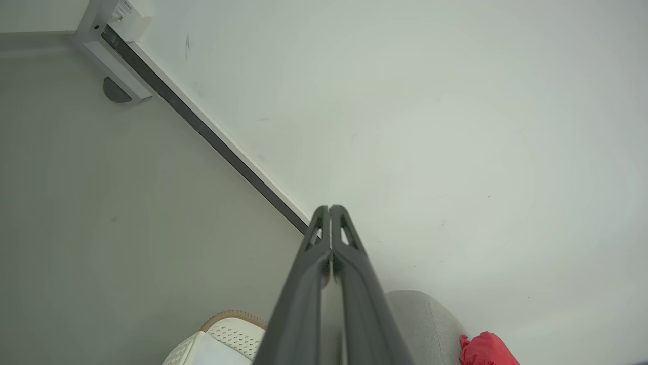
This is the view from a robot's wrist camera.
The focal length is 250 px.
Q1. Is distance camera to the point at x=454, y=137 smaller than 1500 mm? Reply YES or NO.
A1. YES.

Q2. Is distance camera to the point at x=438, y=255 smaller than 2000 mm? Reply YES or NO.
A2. YES.

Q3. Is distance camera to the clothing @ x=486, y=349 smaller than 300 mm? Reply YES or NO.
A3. NO.

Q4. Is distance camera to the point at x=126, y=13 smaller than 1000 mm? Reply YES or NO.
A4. YES.

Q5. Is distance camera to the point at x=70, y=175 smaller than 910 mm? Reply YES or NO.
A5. YES.

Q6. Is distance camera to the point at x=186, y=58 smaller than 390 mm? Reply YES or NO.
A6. NO.

